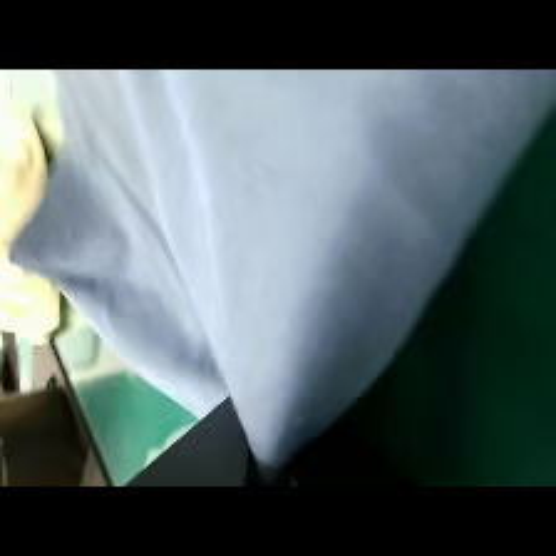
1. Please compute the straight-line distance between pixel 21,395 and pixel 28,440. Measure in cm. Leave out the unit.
4.9
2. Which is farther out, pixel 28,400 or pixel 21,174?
pixel 28,400
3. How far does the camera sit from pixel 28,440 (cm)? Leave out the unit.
54.4
